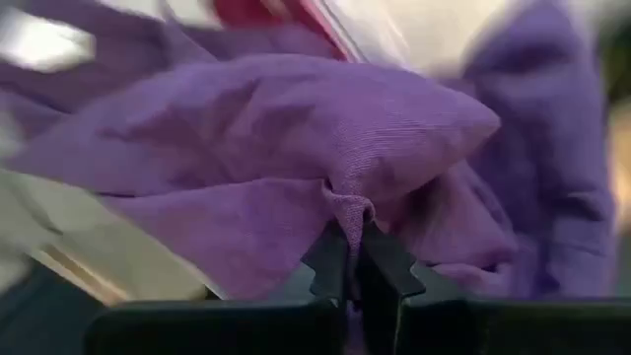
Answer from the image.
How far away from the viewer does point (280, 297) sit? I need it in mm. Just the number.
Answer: 58
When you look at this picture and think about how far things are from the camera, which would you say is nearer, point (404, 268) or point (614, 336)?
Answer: point (614, 336)
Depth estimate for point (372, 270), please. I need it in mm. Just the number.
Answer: 76
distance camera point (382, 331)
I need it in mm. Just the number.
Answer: 71
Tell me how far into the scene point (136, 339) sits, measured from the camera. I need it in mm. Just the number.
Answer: 35
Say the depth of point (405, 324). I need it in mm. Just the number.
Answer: 55
